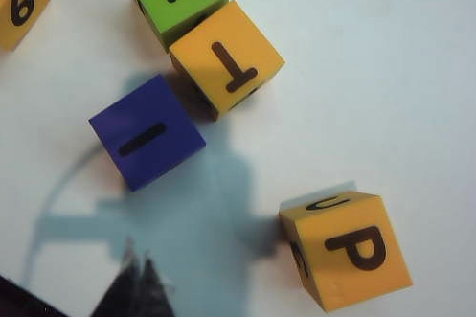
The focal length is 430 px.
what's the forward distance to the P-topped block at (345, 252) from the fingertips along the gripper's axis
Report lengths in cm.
10.1 cm
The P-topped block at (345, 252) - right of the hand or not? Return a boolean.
True
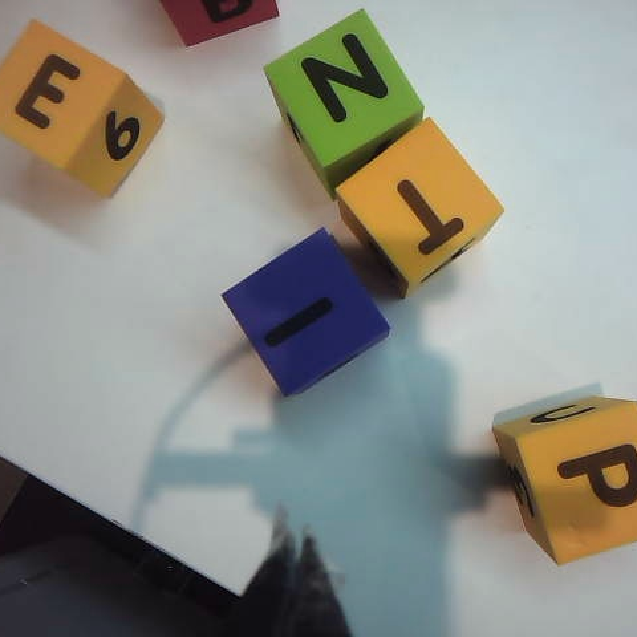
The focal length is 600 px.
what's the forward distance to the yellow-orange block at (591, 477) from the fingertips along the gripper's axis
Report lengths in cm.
10.7 cm
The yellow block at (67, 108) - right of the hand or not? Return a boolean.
False
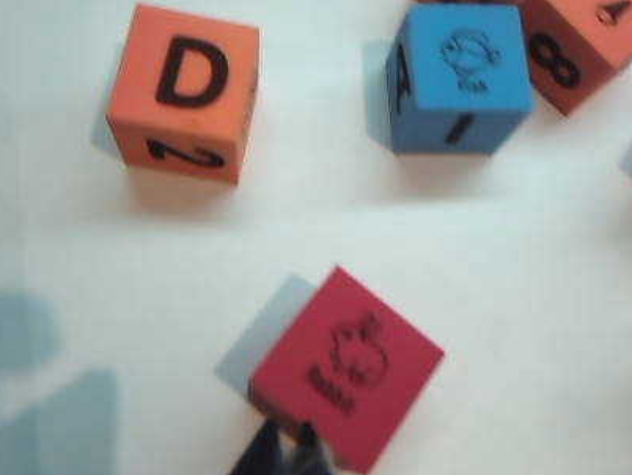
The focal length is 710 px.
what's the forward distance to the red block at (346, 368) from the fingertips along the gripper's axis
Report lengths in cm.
11.8 cm
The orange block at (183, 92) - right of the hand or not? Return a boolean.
False
